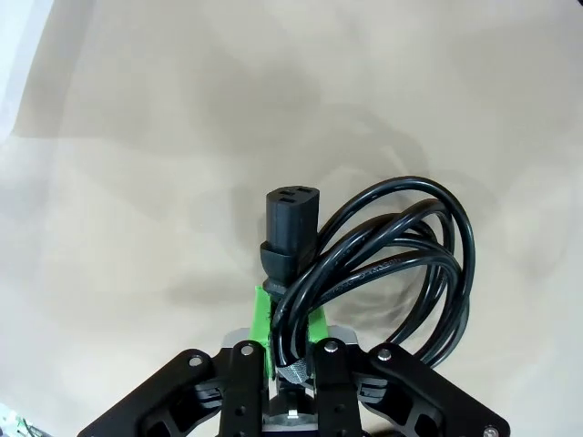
What is the Euclidean distance between point (x=511, y=335) and point (x=461, y=34)?
Options: 36 cm | 64 cm | 20 cm | 12 cm
Answer: 20 cm
Which one's further back, point (x=465, y=344) or point (x=301, y=96)?
Options: point (x=465, y=344) | point (x=301, y=96)
Answer: point (x=465, y=344)
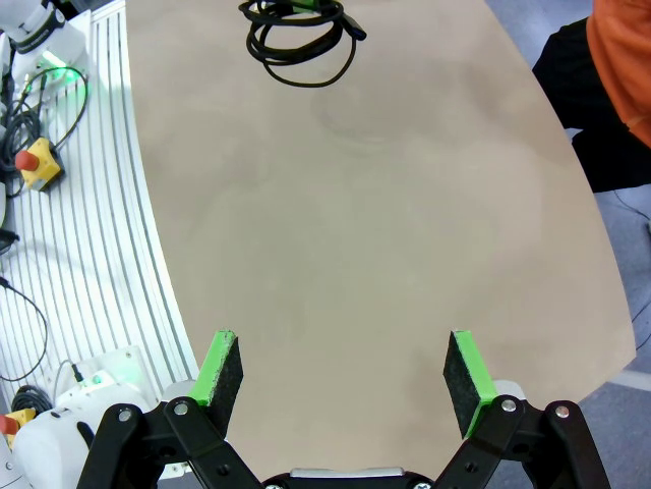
What is the Euclidean distance between point (x=387, y=460) and point (x=17, y=112)?
Options: 99 cm | 160 cm | 256 cm | 411 cm
Answer: 99 cm
Which one's further back, point (x=17, y=112) or point (x=19, y=159)?
Options: point (x=19, y=159) | point (x=17, y=112)
Answer: point (x=17, y=112)
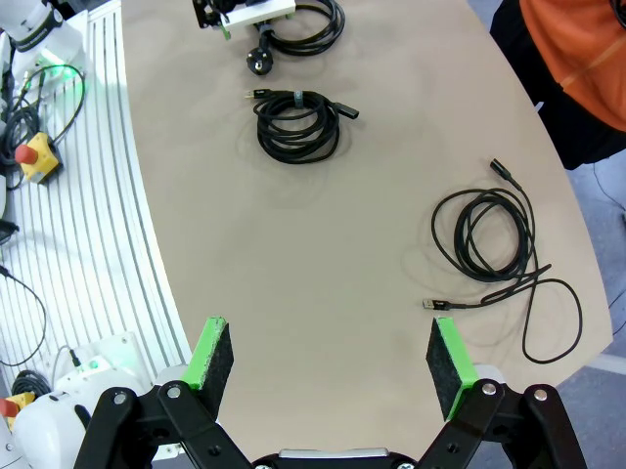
What is the Euclidean distance between point (x=459, y=170) and point (x=591, y=418)?
Options: 355 cm | 170 cm | 742 cm
Answer: 170 cm
Which one's further back, point (x=42, y=110) or point (x=576, y=216)?
Options: point (x=576, y=216) | point (x=42, y=110)
Answer: point (x=42, y=110)
